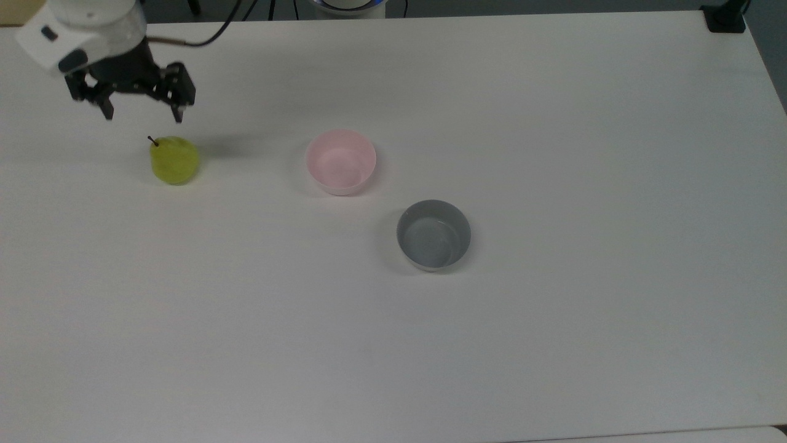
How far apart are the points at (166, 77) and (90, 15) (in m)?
0.147
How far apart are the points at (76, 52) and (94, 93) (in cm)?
14.7
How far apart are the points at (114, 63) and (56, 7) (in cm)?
8.6
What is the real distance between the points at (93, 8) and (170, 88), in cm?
18.8
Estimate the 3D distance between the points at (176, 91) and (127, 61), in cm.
10.7
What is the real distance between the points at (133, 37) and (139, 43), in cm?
2.4
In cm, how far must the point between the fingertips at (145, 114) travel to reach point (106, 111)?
4.8
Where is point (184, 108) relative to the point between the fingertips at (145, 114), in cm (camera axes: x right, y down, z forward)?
5.9, -0.7, -0.9
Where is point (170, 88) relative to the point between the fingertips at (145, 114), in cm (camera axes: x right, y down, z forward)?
5.0, -2.8, -3.8
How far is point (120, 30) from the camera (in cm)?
58.1
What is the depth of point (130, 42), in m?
0.603
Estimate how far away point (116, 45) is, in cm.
59.3
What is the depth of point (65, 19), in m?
0.554
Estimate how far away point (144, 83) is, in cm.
68.9
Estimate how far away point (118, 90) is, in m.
0.702
